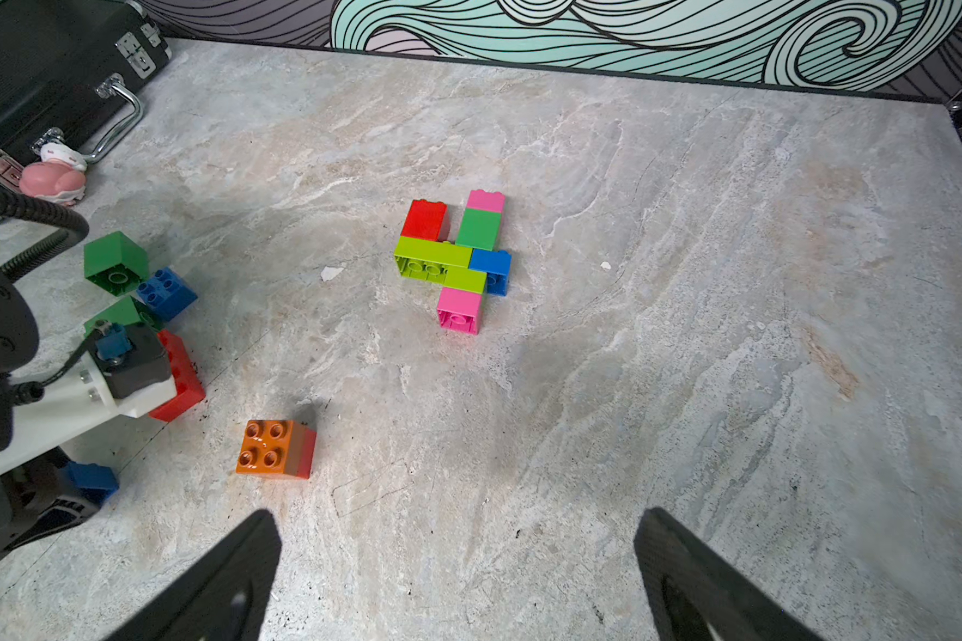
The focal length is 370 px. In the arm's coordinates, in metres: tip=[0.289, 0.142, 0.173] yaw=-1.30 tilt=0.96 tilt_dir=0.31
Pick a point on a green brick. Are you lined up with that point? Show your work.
Green brick: at (114, 257)
Spot straight below the gripper: (464, 531)
Gap right in the picture ≈ -0.314 m
Gap up in the picture ≈ 0.198 m
Picture right, in the arm's axes = (cos(yaw), sin(yaw)) = (cos(-1.30), sin(-1.30)) = (0.267, -0.964)
Picture up, in the arm's axes = (-sin(yaw), cos(yaw)) = (0.964, 0.267)
Move = gap right × picture right + gap up × picture up = -0.314 × (0.267, -0.964) + 0.198 × (0.964, 0.267) = (0.107, 0.356) m
New position = tip + move = (0.289, 0.142) + (0.107, 0.356) = (0.396, 0.498) m
Length of the move = √(0.107² + 0.356²) = 0.372 m
Lined up (within 0.02 m)? 0.372 ≥ 0.02, so no
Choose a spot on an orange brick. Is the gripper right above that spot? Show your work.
Orange brick: at (273, 440)
Spot straight below the gripper: (464, 531)
Gap right in the picture ≈ -0.123 m
Gap up in the picture ≈ 0.047 m
Picture right, in the arm's axes = (cos(yaw), sin(yaw)) = (cos(-1.30), sin(-1.30)) = (0.267, -0.964)
Picture up, in the arm's axes = (-sin(yaw), cos(yaw)) = (0.964, 0.267)
Move = gap right × picture right + gap up × picture up = -0.123 × (0.267, -0.964) + 0.047 × (0.964, 0.267) = (0.012, 0.131) m
New position = tip + move = (0.289, 0.142) + (0.012, 0.131) = (0.301, 0.273) m
Length of the move = √(0.012² + 0.131²) = 0.132 m
Lined up (within 0.02 m)? 0.132 ≥ 0.02, so no
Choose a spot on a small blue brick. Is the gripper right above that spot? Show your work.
Small blue brick: at (164, 293)
Spot straight below the gripper: (464, 531)
Gap right in the picture ≈ -0.262 m
Gap up in the picture ≈ 0.168 m
Picture right, in the arm's axes = (cos(yaw), sin(yaw)) = (cos(-1.30), sin(-1.30)) = (0.267, -0.964)
Picture up, in the arm's axes = (-sin(yaw), cos(yaw)) = (0.964, 0.267)
Move = gap right × picture right + gap up × picture up = -0.262 × (0.267, -0.964) + 0.168 × (0.964, 0.267) = (0.092, 0.297) m
New position = tip + move = (0.289, 0.142) + (0.092, 0.297) = (0.381, 0.439) m
Length of the move = √(0.092² + 0.297²) = 0.311 m
Lined up (within 0.02 m)? 0.311 ≥ 0.02, so no
